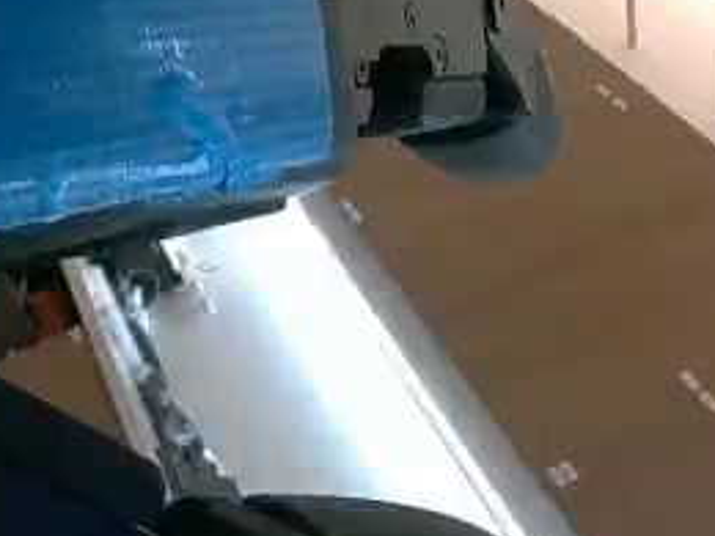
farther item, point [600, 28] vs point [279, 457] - point [600, 28]
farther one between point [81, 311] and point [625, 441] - point [81, 311]
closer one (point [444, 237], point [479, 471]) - point [479, 471]
